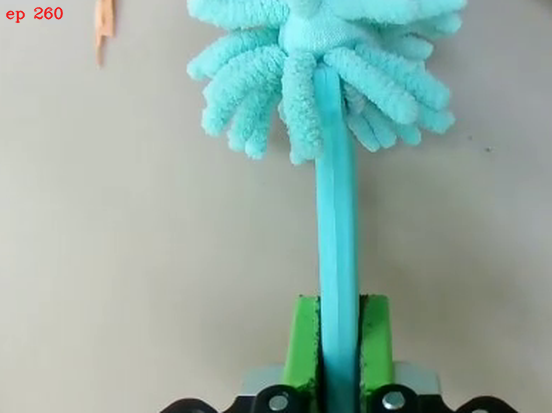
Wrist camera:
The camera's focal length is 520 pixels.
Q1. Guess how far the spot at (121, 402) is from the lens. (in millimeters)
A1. 233

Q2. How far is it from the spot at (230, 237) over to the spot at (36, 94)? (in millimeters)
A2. 123

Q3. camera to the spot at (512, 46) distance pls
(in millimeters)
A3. 180

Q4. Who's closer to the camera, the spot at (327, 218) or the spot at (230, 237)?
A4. spot at (327, 218)

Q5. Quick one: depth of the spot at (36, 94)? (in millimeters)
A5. 233

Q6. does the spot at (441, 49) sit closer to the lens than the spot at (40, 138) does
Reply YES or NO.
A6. YES

